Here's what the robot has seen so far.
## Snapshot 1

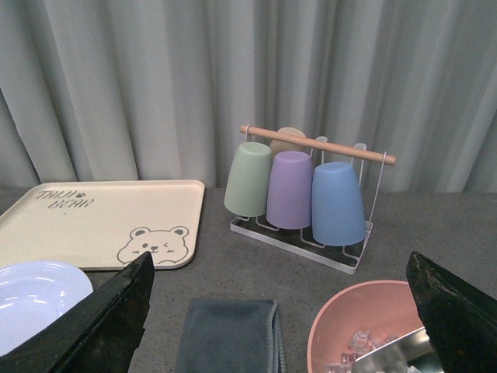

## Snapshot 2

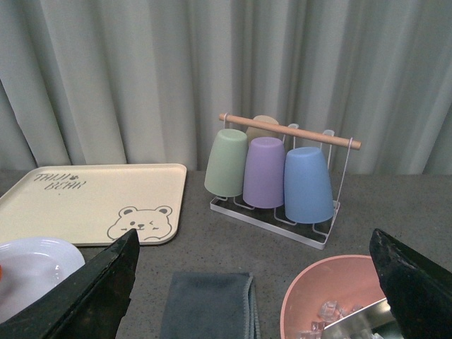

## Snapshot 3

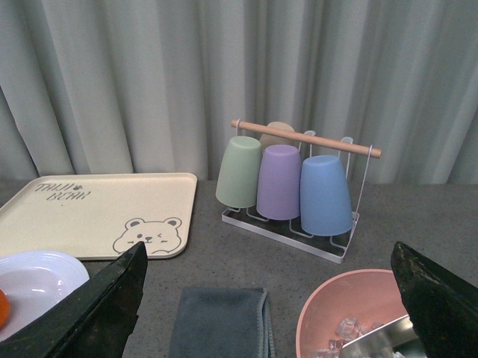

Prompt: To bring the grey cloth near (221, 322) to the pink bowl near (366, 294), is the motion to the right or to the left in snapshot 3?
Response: right

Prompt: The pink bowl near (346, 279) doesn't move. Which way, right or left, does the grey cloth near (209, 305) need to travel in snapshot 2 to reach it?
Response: right

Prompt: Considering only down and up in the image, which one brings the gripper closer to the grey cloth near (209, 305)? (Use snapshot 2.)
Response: down

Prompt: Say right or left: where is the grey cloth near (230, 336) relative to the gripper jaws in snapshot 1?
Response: left

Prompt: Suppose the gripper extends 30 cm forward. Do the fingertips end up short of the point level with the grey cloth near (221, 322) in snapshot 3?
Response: nope

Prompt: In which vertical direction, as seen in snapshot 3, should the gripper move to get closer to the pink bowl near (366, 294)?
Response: down

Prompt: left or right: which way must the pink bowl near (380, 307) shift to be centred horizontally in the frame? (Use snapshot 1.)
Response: left

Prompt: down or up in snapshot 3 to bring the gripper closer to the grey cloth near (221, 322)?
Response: down

